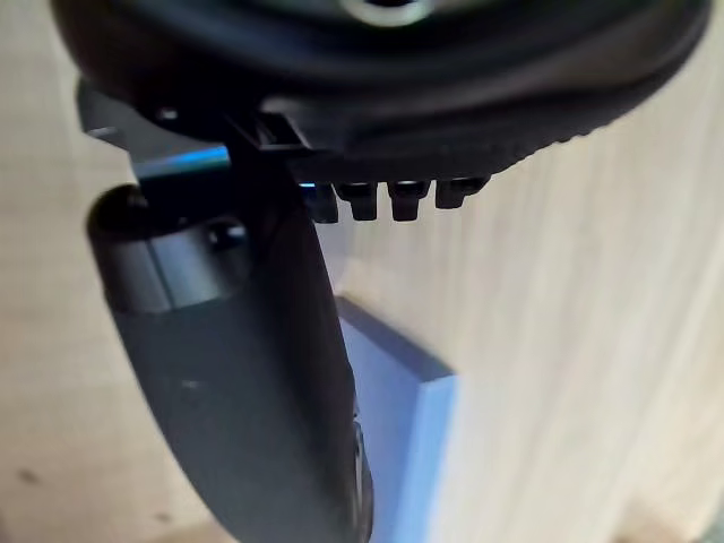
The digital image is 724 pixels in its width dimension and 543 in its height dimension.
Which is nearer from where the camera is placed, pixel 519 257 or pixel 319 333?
pixel 319 333

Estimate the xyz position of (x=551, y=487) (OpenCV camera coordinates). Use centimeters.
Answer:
(12.5, 14.5, 23.3)

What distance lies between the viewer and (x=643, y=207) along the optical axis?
17.1cm

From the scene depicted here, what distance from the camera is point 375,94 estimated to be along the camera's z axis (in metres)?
0.047

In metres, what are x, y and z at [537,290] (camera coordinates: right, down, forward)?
(0.112, 0.010, 0.226)

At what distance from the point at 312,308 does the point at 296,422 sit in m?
0.021

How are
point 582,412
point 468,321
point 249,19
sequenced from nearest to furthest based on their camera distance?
point 249,19 → point 582,412 → point 468,321

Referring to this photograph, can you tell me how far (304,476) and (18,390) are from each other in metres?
0.400

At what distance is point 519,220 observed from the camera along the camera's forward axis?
0.746 feet

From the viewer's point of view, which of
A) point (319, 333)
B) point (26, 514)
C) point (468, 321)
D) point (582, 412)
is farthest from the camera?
point (26, 514)

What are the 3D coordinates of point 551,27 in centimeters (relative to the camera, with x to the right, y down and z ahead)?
(2.2, -3.0, 4.1)

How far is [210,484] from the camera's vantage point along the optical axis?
0.063 metres

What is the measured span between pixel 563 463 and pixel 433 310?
143 millimetres

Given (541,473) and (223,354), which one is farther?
(541,473)

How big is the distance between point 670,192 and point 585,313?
3.01 inches

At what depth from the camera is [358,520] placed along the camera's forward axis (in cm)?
8.4

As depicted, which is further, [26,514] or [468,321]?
[26,514]

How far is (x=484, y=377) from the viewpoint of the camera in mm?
272

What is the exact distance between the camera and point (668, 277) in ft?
0.548

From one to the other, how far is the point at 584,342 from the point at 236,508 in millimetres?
208

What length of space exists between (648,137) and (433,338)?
0.686 feet

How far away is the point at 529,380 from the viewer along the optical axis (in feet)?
0.787

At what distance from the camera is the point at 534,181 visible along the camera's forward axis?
21.5cm
